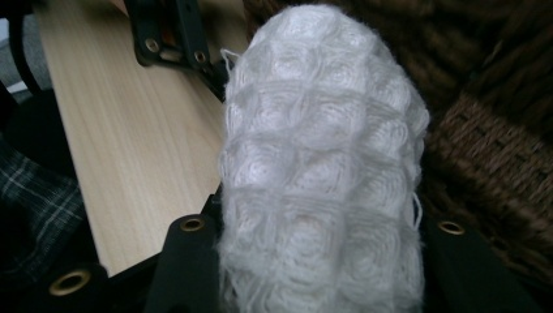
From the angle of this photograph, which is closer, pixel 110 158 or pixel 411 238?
pixel 411 238

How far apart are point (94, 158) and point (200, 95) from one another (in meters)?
0.07

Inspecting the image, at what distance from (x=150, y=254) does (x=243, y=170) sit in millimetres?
105

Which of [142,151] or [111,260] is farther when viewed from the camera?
[142,151]

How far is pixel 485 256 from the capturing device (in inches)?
2.47

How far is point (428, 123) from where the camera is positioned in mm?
76

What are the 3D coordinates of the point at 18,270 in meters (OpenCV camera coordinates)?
(-0.188, 0.083, 0.206)

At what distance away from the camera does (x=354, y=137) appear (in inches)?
2.64

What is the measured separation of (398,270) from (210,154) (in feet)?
0.42

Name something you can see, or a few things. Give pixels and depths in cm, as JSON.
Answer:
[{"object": "cloth", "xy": [318, 150], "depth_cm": 6.6}, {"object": "plaid sleeve", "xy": [31, 189], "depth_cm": 21.3}]

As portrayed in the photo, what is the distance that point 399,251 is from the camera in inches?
2.45

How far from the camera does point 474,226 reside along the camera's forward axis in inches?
3.12

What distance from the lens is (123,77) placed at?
0.648 ft

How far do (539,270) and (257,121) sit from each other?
0.300 ft

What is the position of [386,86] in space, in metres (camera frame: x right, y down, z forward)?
(0.028, -0.018, 0.073)

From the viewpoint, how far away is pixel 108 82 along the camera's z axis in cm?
19.6

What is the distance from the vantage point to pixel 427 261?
67mm

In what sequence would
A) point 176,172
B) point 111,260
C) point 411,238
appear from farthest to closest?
1. point 176,172
2. point 111,260
3. point 411,238
